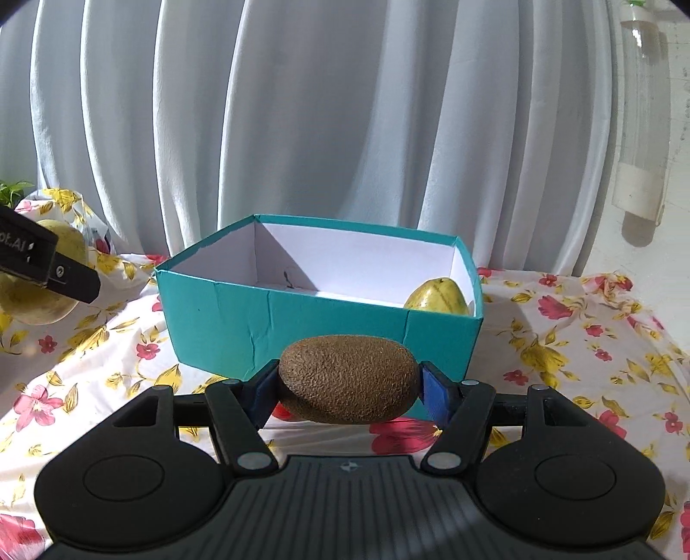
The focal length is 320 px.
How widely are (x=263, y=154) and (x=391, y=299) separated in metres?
0.294

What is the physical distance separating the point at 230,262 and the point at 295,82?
28.7cm

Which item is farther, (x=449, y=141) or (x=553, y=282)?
(x=553, y=282)

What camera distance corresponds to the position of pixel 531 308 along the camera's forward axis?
44.7cm

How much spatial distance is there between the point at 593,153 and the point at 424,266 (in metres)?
0.461

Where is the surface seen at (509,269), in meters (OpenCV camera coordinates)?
(0.321, -0.042, 0.590)

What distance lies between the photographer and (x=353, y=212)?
535 mm

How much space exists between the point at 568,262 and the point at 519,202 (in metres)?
0.192

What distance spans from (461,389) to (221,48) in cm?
54.2

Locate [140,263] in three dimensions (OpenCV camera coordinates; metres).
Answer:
(-0.357, -0.047, 0.468)

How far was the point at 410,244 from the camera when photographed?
15.85 inches

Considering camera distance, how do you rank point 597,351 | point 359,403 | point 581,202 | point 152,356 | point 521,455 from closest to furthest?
1. point 521,455
2. point 359,403
3. point 152,356
4. point 597,351
5. point 581,202

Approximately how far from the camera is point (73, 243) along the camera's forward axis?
12.3cm

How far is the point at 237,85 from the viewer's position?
1.237 feet

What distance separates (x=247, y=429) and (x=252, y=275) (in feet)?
1.361

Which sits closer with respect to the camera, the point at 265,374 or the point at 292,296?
the point at 265,374

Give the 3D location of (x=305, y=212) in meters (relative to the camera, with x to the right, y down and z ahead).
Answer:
(-0.073, -0.131, 0.525)

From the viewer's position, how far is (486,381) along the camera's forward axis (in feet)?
0.999

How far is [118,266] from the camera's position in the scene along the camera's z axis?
406mm

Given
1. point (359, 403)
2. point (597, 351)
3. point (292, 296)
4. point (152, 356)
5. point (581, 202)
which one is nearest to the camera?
point (359, 403)

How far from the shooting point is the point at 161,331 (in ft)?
1.146

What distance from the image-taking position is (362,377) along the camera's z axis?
0.117 metres

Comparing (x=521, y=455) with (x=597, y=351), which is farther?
(x=597, y=351)
